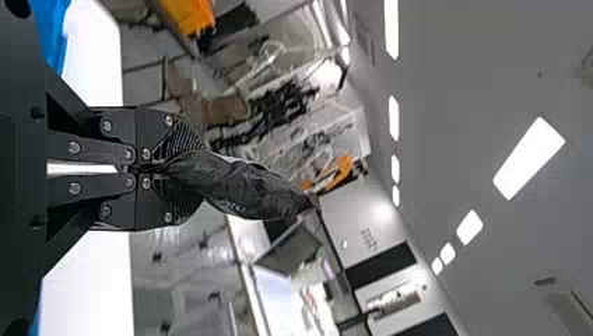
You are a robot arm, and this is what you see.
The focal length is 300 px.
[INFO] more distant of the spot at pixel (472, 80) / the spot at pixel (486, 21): the spot at pixel (472, 80)
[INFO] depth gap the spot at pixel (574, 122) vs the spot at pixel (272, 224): 0.70m
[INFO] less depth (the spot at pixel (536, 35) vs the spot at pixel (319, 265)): the spot at pixel (319, 265)
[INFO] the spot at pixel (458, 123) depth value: 3.67m
